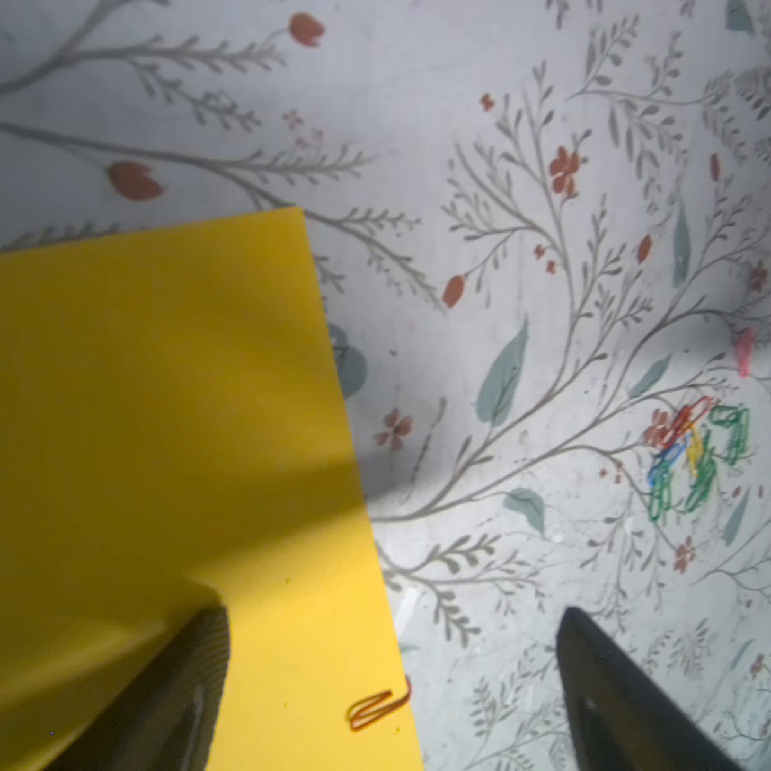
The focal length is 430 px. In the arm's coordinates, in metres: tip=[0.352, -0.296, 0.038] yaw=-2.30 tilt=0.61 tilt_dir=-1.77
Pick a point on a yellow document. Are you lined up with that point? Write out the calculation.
Yellow document: at (64, 451)
Going straight down, the gripper lands at: (347, 579)
Error right in the picture ≈ -0.055 m
Error up in the picture ≈ 0.042 m
Picture right, in the arm's axes = (cos(yaw), sin(yaw)) = (cos(-2.30), sin(-2.30)) = (-0.666, -0.746)
Picture up, in the arm's axes = (-sin(yaw), cos(yaw)) = (0.746, -0.666)
Move = error right · picture right + error up · picture up = -0.055 · (-0.666, -0.746) + 0.042 · (0.746, -0.666) = (0.068, 0.013) m
Goal = tip + move = (0.352, -0.296) + (0.068, 0.013) = (0.420, -0.283) m
Length of the move = √(0.068² + 0.013²) = 0.069 m
Lined up (within 0.02 m)? 0.069 ≥ 0.02, so no
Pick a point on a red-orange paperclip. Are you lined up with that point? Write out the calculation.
Red-orange paperclip: at (369, 710)
Going straight down, the gripper lands at: (347, 579)
Error right in the picture ≈ 0.007 m
Error up in the picture ≈ -0.042 m
Picture right, in the arm's axes = (cos(yaw), sin(yaw)) = (cos(-2.30), sin(-2.30)) = (-0.666, -0.746)
Picture up, in the arm's axes = (-sin(yaw), cos(yaw)) = (0.746, -0.666)
Move = error right · picture right + error up · picture up = 0.007 · (-0.666, -0.746) + (-0.042) · (0.746, -0.666) = (-0.036, 0.023) m
Goal = tip + move = (0.352, -0.296) + (-0.036, 0.023) = (0.316, -0.273) m
Length of the move = √((-0.036)² + 0.023²) = 0.043 m
Lined up (within 0.02 m)? 0.043 ≥ 0.02, so no
